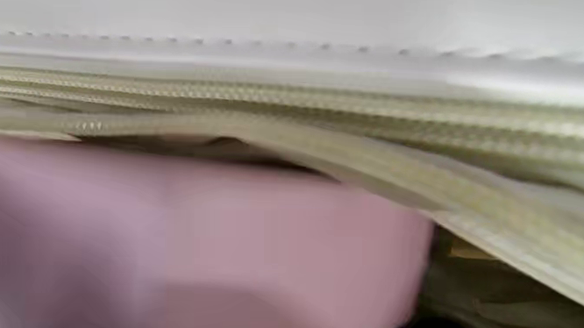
The actual distance between the pouch located at (177, 281) and the spot at pixel (52, 238) is close to 22 millimetres.
The camera depth at the spot at pixel (523, 223) is 65 millimetres.
In this image, the depth of the pouch located at (177, 281) is roughly 63 millimetres.
The camera sees the spot at pixel (52, 238) at a depth of 67 millimetres.
The distance from the camera to the spot at pixel (123, 301) is 64 millimetres.
The spot at pixel (207, 68) and the spot at pixel (523, 223) sit about 43 millimetres from each other.
